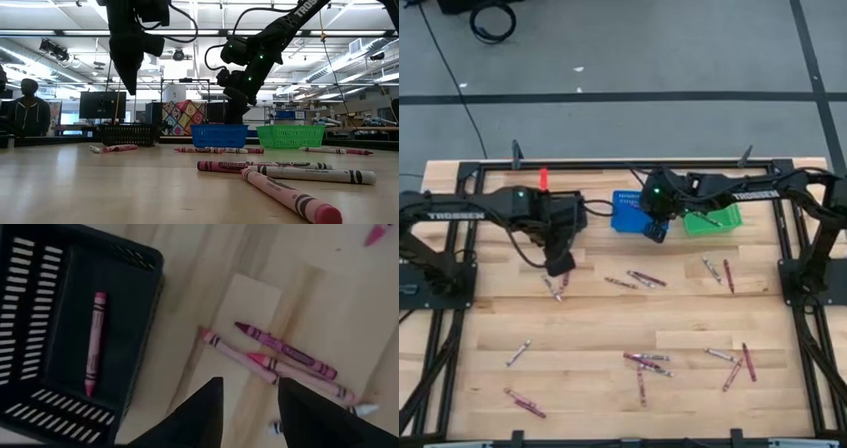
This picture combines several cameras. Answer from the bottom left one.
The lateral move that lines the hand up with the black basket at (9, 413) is 18.0 cm left.
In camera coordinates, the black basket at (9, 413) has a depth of 20.7 cm.
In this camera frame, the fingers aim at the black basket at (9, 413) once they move down.
